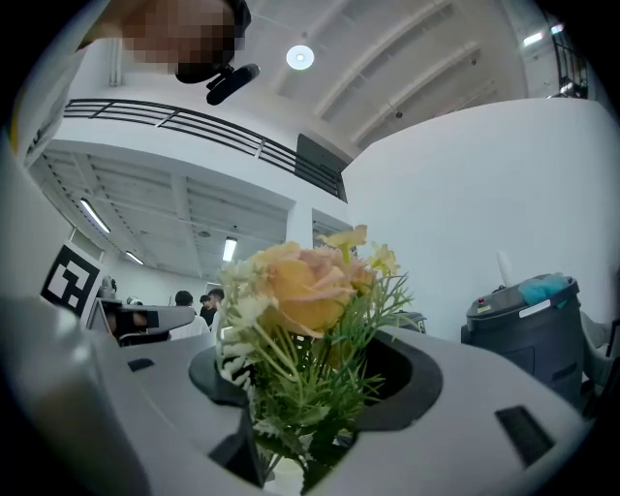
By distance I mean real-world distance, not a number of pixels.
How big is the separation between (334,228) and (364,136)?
167.91 inches

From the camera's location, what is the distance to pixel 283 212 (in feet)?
7.432

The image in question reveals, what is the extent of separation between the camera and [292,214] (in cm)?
170.6

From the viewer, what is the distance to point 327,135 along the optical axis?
11.329 feet

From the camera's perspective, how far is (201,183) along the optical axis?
5.137 ft

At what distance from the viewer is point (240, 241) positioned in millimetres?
3046

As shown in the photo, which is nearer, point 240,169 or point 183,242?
point 240,169

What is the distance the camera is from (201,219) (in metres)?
2.237

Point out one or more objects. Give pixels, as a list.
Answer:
- flowers [305,292]

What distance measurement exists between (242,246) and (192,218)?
1293mm

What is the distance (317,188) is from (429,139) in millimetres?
1692

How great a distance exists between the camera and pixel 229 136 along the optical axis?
65.29 inches

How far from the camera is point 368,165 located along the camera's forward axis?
2.176m

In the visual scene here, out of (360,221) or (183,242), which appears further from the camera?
(183,242)

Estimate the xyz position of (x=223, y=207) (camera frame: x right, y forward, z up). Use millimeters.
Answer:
(-1374, 2038, 643)

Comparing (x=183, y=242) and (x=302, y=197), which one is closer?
(x=302, y=197)

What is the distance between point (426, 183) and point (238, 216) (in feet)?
8.860

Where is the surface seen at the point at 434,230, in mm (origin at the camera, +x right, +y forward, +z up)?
(1241, 1219, 191)
